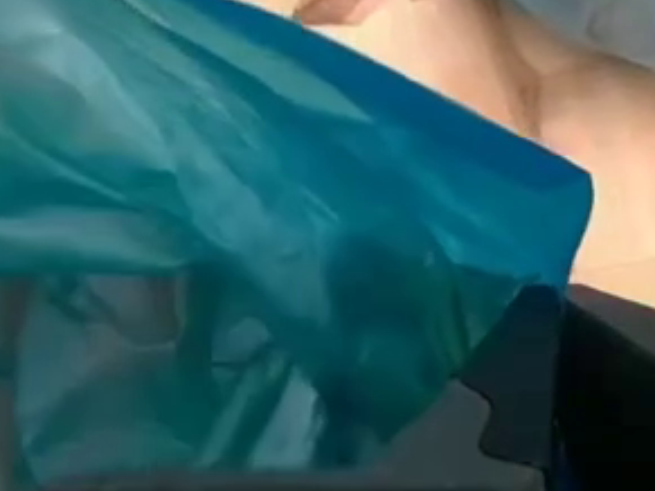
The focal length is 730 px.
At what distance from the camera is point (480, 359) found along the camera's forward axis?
0.079 m

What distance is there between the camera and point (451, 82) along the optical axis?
37.1cm

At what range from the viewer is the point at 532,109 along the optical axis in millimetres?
352

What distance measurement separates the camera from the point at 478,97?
362 mm

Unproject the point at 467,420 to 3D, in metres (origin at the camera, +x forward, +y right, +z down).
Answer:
(0.067, 0.013, 0.016)

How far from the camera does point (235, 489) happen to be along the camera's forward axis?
0.039 metres

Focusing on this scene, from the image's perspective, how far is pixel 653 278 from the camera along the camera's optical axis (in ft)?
0.998

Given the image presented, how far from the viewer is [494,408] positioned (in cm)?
6.8

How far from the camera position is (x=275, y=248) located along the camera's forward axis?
0.169 meters

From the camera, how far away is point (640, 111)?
336 mm
